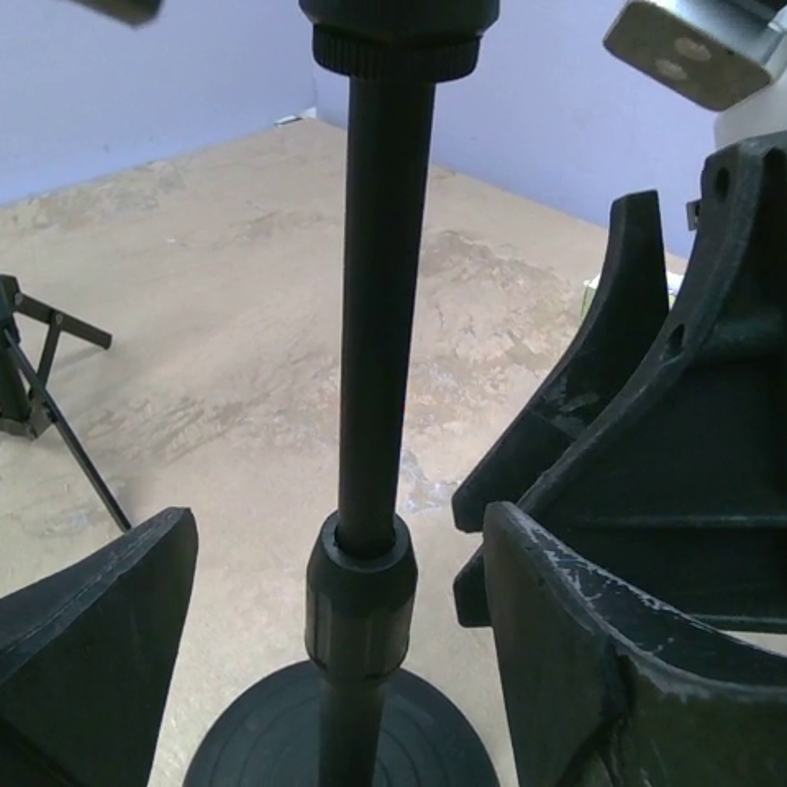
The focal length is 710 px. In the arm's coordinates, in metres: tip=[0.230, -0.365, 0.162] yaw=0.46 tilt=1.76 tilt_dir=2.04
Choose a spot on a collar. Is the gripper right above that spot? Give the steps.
Collar: at (363, 591)
Spot straight below the gripper: below the picture
Gap right in the picture ~ 0.005 m
Gap up in the picture ~ -0.017 m, after correcting for the viewing angle (in raw pixels, the point is above the landing spot)
Picture right, in the arm's axes = (cos(yaw), sin(yaw)) = (cos(0.46), sin(0.46)) = (0.896, 0.444)
Picture up, in the arm's axes = (-sin(yaw), cos(yaw)) = (-0.444, 0.896)
Move = gap right * picture right + gap up * picture up = 0.005 * (0.896, 0.444) + (-0.017) * (-0.444, 0.896) = (0.012, -0.013) m
New position = tip + move = (0.230, -0.365) + (0.012, -0.013) = (0.242, -0.378) m
Length of the move = sqrt(0.012**2 + (-0.013)**2) = 0.018 m
Lined up (within 0.02 m)? 0.018 < 0.02, so yes
